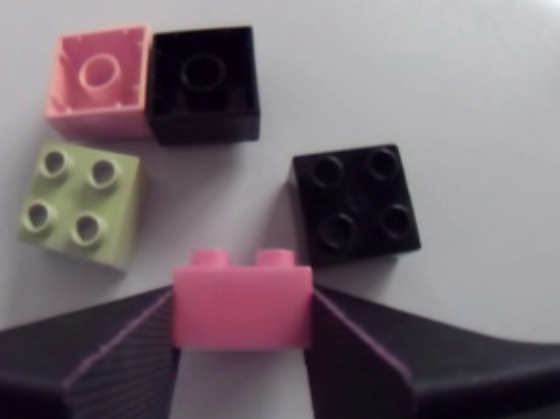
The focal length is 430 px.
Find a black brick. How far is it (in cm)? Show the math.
Location: (355, 205)
Edge pixels: (346, 150), (365, 258)
Span in the image = sqrt((365 - 346)^2 + (258 - 150)^2) = 110 px
Physical span ≈ 3.1 cm
Distance = focal length * physical span / span in the image = 430 * 3.1 / 110 = 12.1 cm
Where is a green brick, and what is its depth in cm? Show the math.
Location: (82, 201)
Edge pixels: (69, 254), (99, 150)
Span in the image = sqrt((99 - 69)^2 + (254 - 150)^2) = 108 px
Physical span ≈ 3.0 cm
Distance = focal length * physical span / span in the image = 430 * 3.0 / 108 = 11.9 cm
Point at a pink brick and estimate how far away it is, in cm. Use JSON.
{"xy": [242, 294], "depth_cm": 9.3}
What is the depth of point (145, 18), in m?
0.158
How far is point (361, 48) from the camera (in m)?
0.151
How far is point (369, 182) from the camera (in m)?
0.116
